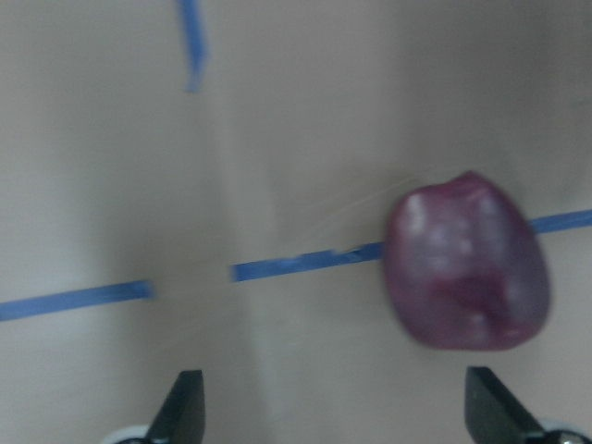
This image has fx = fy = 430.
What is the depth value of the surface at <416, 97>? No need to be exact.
24 centimetres.

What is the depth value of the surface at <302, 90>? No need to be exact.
23 centimetres.

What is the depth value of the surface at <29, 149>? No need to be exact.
22 centimetres.

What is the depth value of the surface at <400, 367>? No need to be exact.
26 centimetres.

